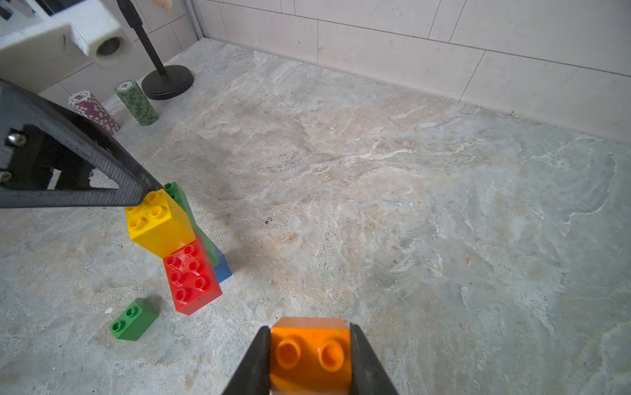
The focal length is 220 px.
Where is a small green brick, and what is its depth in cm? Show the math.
Pixel: (134, 318)
Edge pixels: (123, 312), (144, 332)
Apparent size = sqrt((144 - 123)^2 + (332 - 312)^2) = 29 px
Real size: about 3.4 cm
Depth = focal length * real size / apparent size = 220 * 3.4 / 29 = 25.8 cm
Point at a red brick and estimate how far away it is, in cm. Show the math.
Pixel: (191, 276)
Edge pixels: (180, 249), (201, 308)
Apparent size = sqrt((201 - 180)^2 + (308 - 249)^2) = 63 px
Real size: about 5.0 cm
Depth = focal length * real size / apparent size = 220 * 5.0 / 63 = 17.5 cm
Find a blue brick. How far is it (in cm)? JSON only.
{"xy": [223, 269], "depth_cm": 26.9}
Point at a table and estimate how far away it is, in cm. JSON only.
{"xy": [409, 205], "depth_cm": 32.4}
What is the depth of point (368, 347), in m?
0.08
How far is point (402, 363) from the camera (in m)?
0.23
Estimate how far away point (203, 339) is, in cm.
25.0
